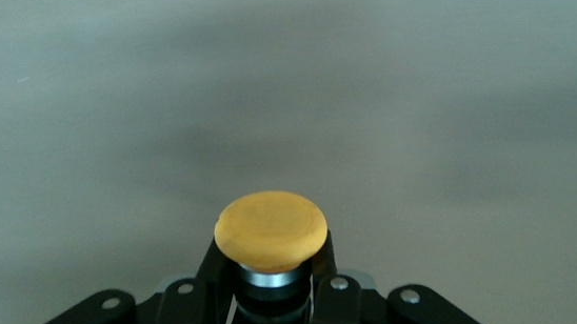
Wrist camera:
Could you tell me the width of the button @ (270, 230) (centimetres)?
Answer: 4
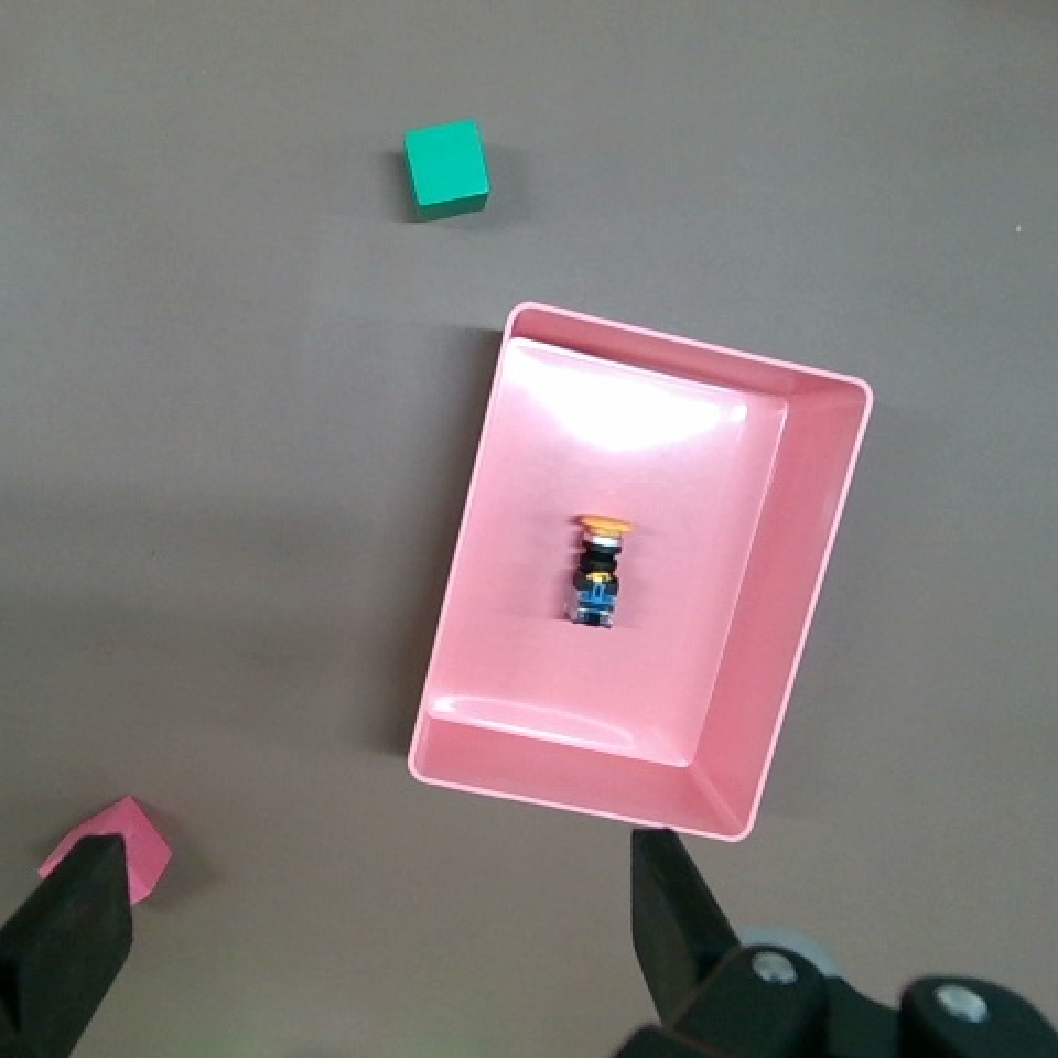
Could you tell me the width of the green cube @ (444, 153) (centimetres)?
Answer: 5
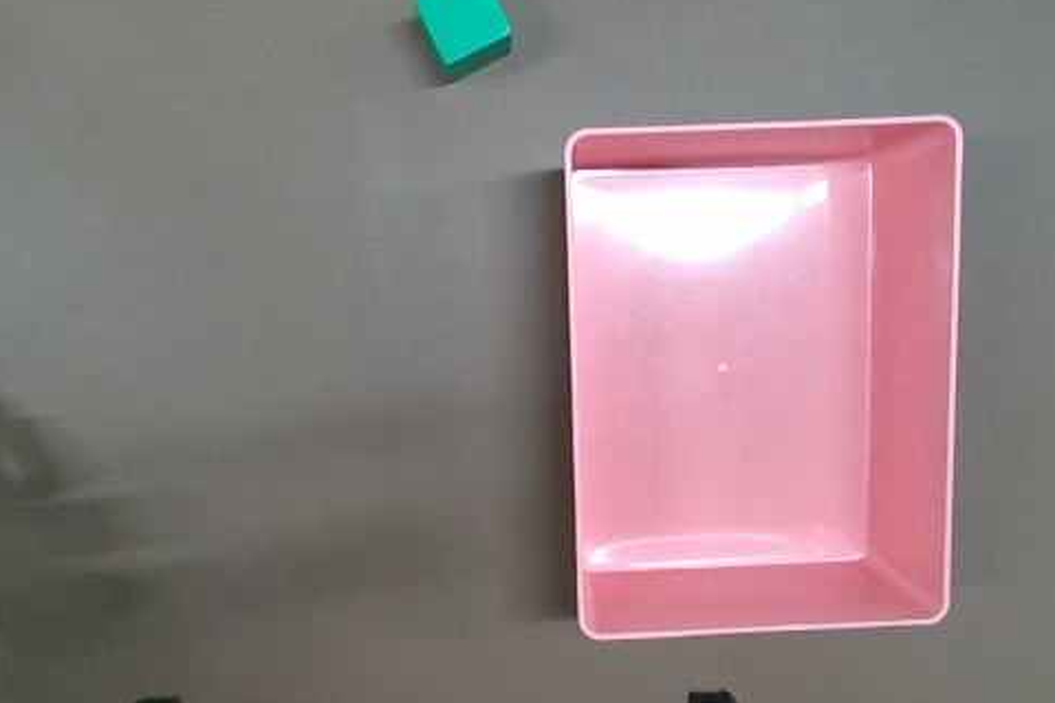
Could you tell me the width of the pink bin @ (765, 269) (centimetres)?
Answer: 25
